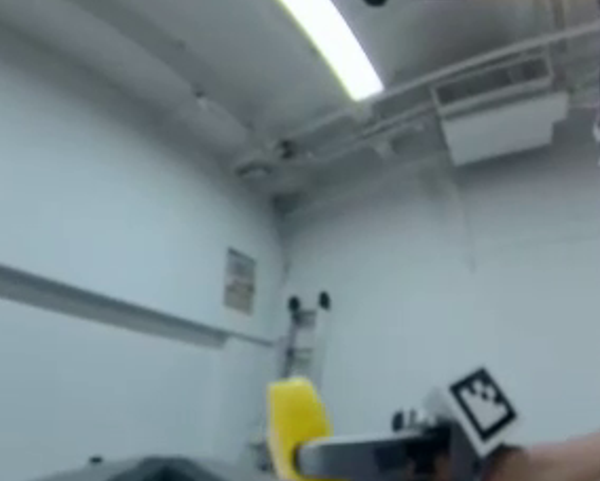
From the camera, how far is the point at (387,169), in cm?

340.2cm

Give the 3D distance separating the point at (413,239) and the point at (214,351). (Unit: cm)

208.0cm

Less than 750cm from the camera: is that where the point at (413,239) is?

Yes

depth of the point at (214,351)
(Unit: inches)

102.0in

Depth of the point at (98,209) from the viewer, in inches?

71.7in

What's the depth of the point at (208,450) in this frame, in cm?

230.6cm

